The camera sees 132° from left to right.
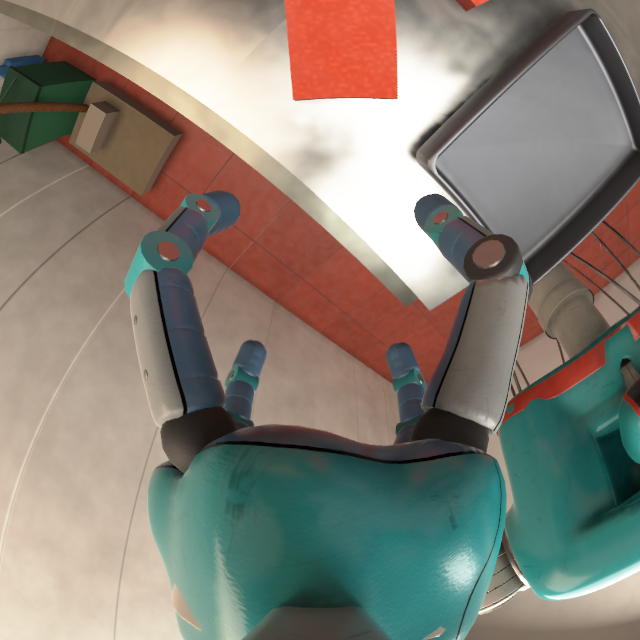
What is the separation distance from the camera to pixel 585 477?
0.564 feet

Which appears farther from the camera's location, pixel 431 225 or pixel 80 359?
pixel 80 359

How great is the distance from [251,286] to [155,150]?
77.0 centimetres

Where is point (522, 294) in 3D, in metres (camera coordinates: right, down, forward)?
(0.044, -0.006, 0.049)

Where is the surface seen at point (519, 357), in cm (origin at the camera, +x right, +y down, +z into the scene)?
(137.7, 25.9, 157.0)

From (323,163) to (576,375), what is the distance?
1.241 ft

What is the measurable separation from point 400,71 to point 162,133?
1.010m

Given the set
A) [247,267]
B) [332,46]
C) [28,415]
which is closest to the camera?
[332,46]

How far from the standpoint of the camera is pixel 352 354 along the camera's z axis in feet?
5.441

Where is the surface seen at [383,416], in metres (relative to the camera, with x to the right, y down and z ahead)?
(0.377, 0.573, 1.558)

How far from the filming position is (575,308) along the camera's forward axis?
0.326 m

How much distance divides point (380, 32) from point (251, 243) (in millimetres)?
1129

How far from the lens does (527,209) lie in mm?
194

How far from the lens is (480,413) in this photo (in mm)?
41

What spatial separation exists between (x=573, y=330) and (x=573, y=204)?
25.0cm

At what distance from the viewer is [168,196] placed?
100.2cm

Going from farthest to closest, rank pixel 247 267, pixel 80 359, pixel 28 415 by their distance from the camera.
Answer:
pixel 247 267
pixel 80 359
pixel 28 415

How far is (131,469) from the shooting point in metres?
0.532

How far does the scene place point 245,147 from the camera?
0.702ft

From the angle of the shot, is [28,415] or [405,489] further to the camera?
[28,415]

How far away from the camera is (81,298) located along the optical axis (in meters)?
0.642

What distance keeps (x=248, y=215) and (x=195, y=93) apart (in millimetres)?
992

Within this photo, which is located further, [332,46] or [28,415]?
[28,415]
